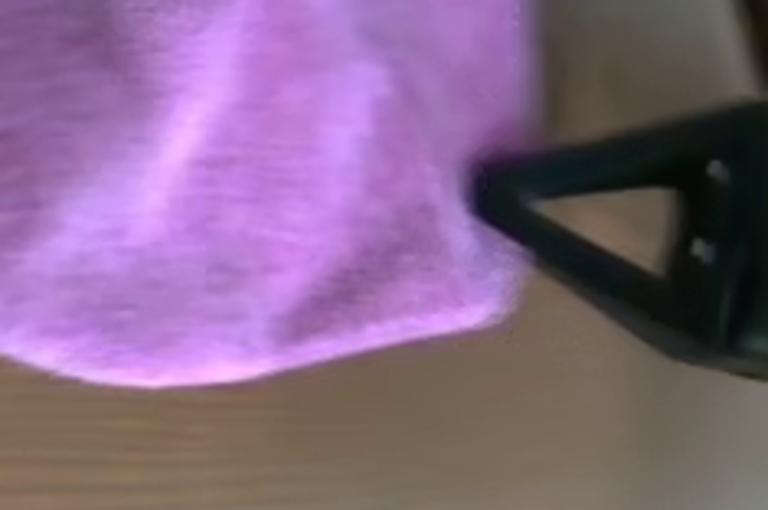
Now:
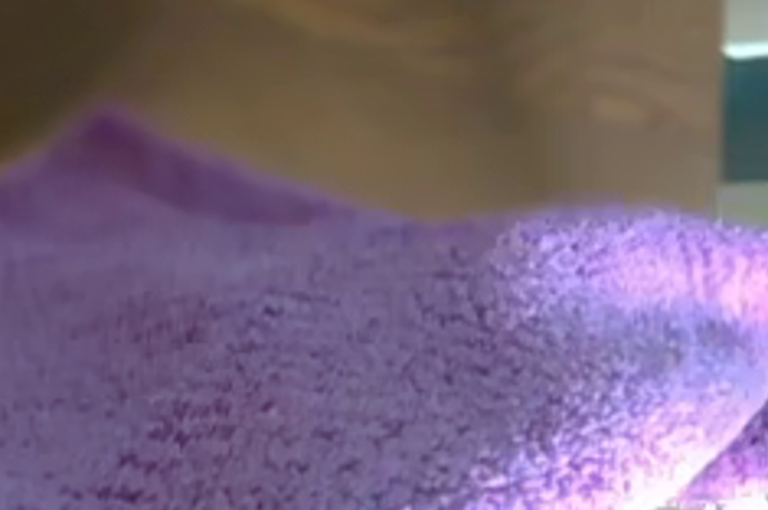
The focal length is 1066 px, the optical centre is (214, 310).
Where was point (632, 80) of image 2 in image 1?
out of view
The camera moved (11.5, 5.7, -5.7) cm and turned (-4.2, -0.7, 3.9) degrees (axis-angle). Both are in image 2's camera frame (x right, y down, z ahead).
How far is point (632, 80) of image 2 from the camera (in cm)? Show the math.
Same point in image 1: out of view, so can't triangulate
Depth: about 77.1 cm
